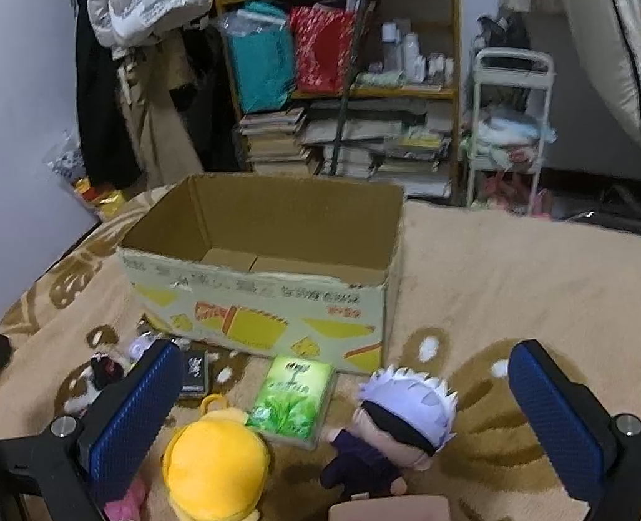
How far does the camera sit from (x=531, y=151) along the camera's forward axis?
821 millimetres

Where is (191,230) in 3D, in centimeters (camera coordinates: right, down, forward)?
(-15.1, -3.3, 43.3)

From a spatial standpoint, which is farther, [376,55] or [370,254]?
[376,55]

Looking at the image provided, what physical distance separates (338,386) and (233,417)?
0.312ft

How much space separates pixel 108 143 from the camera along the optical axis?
1.027 metres

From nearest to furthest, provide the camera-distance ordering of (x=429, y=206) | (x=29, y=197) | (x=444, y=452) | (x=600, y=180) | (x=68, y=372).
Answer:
1. (x=444, y=452)
2. (x=68, y=372)
3. (x=429, y=206)
4. (x=29, y=197)
5. (x=600, y=180)

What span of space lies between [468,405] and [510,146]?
0.767 metres

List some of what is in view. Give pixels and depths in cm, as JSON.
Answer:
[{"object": "white-haired doll", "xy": [399, 430], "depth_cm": 24.6}, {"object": "whole yellow plush", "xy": [218, 467], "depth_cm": 24.2}]

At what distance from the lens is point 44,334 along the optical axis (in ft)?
1.299

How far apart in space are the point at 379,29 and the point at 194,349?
1023mm

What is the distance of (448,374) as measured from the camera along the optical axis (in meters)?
0.320

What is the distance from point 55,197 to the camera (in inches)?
43.60

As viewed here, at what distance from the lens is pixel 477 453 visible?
0.259 metres

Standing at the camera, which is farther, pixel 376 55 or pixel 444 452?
pixel 376 55

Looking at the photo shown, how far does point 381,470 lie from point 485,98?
41.42 inches

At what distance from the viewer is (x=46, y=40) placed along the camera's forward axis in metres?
0.881

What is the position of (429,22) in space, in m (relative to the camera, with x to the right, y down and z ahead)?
(0.332, -0.743, 1.004)

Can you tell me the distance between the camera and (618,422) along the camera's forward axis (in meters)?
0.059
